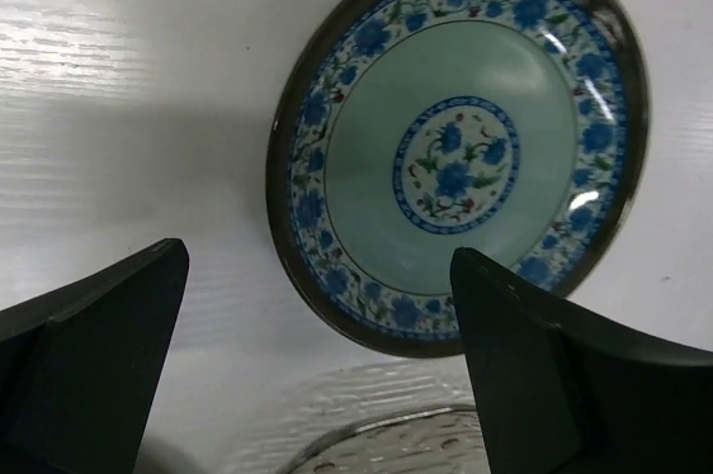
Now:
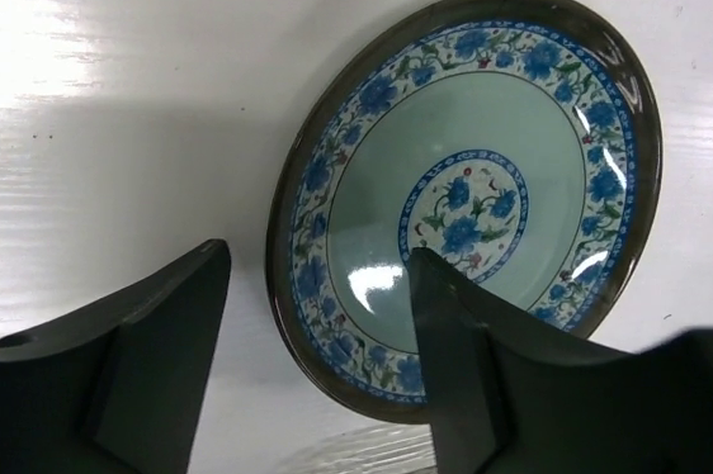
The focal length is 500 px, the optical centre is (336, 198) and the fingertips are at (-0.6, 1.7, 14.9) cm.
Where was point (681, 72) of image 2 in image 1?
[676, 32]
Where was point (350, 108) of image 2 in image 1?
[346, 48]
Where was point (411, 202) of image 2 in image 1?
[405, 143]
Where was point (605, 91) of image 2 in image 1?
[594, 43]
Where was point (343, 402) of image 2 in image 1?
[341, 331]
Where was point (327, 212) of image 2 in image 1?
[325, 148]
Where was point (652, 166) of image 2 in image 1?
[641, 109]
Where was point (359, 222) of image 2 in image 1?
[355, 161]
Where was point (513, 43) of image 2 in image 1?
out of view
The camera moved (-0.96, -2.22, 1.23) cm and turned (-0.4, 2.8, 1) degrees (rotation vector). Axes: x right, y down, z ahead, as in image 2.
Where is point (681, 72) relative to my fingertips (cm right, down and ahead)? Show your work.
Match in image 1: (676, 32)
Lens distortion: small
With the camera's turn undone = (676, 32) rotated by (0.4, -2.8, -1) degrees = (639, 28)
Shift in y = 28 − 72 = -44 px
Pixels from centre = 28 − 198 = -170 px
Depth = (focal length × move down − pixels from centre × move ahead) ÷ shift = (500 × (-2.22) − (-170) × 1.23) ÷ (-44) = (-1110 − (-209.1)) ÷ (-44) = -900.9 ÷ (-44) = 20.5 cm
Right of the camera ≈ 14.4 cm
Down from the camera ≈ -5.2 cm
Offset = (right, down, depth) − fingertips = (14.4, -5.2, 20.5) − (-0.6, 1.7, 14.9) = (15.0, -6.9, 5.6) cm
Between the fingers? no
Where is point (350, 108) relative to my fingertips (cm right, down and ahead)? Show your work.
Match in image 1: (346, 48)
Lens distortion: small
With the camera's turn undone = (346, 48) rotated by (0.4, -2.8, -1) degrees = (319, 44)
Shift in y = 44 − 108 = -64 px
Pixels from centre = 44 − 198 = -154 px
Depth = (focal length × move down − pixels from centre × move ahead) ÷ shift = (500 × (-2.22) − (-154) × 1.23) ÷ (-64) = (-1110 − (-189.42)) ÷ (-64) = -920.58 ÷ (-64) = 14.4 cm
Right of the camera = (x − centre x) × depth ÷ focal length = (350 − 336) × 14.4 ÷ 500 = 0.4 cm
Down from the camera = (y − centre y) × depth ÷ focal length = (108 − 198) × 14.4 ÷ 500 = -2.6 cm
Offset = (right, down, depth) − fingertips = (0.4, -2.6, 14.4) − (-0.6, 1.7, 14.9) = (1.0, -4.3, -0.5) cm
Between the fingers? no
